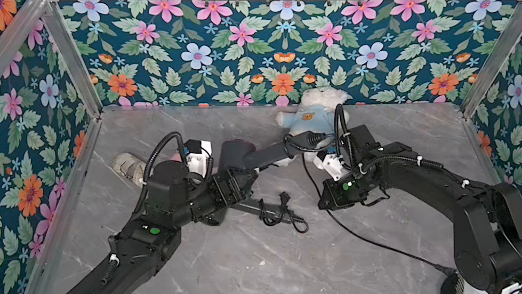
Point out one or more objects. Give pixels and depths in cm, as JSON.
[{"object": "black cord of grey dryer", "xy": [300, 225], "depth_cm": 96.1}]
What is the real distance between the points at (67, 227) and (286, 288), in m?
0.572
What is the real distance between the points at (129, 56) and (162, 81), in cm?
12.2
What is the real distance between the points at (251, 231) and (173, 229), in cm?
34.7
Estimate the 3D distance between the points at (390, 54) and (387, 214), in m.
0.452
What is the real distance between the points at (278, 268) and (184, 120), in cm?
53.4
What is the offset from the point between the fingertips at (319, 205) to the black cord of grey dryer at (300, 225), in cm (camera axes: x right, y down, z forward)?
-4.5, 5.1, 1.8
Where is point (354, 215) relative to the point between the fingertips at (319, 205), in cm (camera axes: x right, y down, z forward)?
9.5, 3.2, 4.8
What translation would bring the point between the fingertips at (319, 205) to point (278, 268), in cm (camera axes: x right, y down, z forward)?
-10.1, 14.1, -3.5
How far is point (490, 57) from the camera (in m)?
1.109
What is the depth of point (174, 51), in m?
1.108
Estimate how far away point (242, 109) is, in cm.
124.6
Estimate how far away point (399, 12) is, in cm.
101.8
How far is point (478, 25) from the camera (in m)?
1.047
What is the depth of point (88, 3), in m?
0.990
